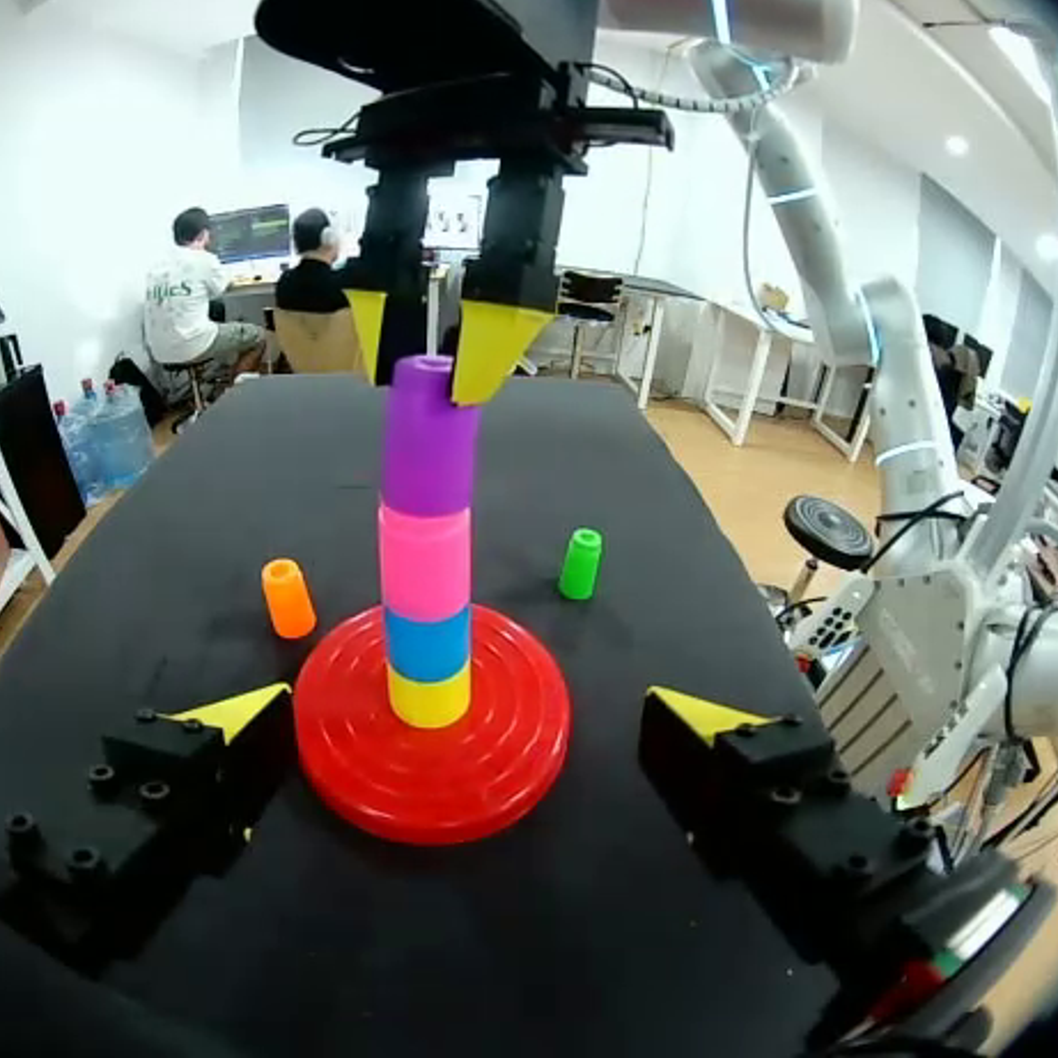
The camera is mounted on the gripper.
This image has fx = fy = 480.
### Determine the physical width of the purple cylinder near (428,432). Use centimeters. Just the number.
3.2

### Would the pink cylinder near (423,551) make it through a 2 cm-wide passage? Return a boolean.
false

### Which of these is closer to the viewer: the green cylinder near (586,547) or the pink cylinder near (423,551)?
pink cylinder

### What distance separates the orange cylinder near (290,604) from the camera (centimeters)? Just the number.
31.6

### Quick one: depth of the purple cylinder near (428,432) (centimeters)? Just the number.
16.6

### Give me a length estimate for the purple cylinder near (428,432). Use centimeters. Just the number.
5.9

